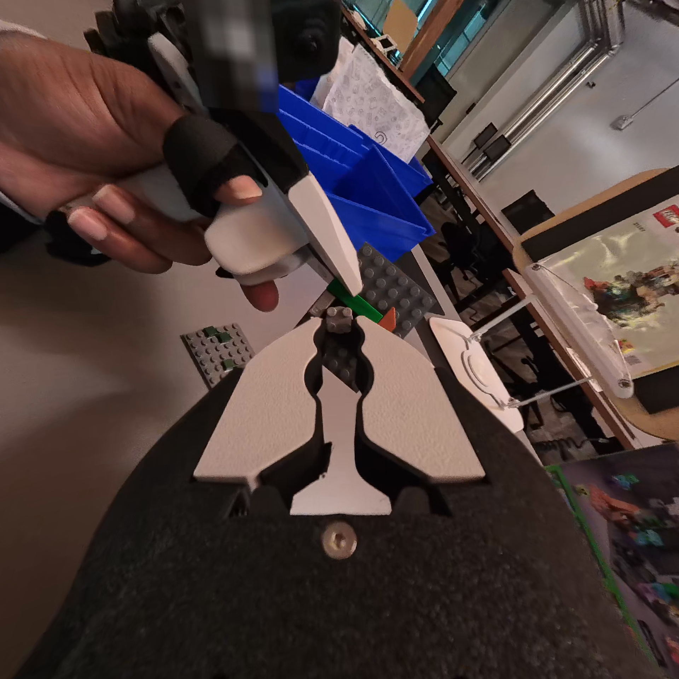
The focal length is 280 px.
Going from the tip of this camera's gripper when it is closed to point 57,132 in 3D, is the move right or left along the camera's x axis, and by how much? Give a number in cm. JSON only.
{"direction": "left", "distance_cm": 11.3}

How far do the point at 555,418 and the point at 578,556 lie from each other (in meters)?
3.49

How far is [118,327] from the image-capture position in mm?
199

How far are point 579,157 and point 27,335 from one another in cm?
540.2

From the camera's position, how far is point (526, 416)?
206.6 cm

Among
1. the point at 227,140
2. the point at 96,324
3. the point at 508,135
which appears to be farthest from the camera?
the point at 508,135

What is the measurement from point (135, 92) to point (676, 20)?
18.122 feet

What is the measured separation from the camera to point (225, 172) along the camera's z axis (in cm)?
11.2

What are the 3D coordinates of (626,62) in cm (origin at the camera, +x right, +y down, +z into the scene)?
(342.0, -330.2, 339.1)

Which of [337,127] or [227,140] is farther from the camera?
[337,127]

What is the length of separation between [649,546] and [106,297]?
1.839 feet

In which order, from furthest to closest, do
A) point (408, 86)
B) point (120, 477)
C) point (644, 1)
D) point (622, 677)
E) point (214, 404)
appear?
point (644, 1) > point (408, 86) > point (120, 477) > point (214, 404) > point (622, 677)

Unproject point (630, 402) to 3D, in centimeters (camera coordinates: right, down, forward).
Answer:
(35.8, 7.7, 35.1)

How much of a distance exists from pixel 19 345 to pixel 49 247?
6.2cm

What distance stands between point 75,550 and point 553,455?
2.91 metres

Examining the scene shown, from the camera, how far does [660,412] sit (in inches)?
13.20

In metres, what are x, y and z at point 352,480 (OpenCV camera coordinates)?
(0.011, 0.123, 0.249)

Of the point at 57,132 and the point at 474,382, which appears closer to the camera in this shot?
the point at 57,132

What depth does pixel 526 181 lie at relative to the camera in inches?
164.11

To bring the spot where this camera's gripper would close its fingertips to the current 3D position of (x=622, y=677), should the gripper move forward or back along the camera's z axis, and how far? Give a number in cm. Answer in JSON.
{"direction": "back", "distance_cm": 10.6}

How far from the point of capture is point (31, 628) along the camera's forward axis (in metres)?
0.12

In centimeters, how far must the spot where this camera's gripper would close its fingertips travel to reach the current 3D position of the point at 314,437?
8.0

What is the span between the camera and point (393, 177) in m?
0.49

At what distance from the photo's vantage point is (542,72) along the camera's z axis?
12.802 feet

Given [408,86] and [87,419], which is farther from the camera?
[408,86]

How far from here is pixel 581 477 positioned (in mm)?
360

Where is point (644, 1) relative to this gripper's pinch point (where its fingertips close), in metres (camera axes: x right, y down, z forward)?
(3.284, -3.626, 2.920)
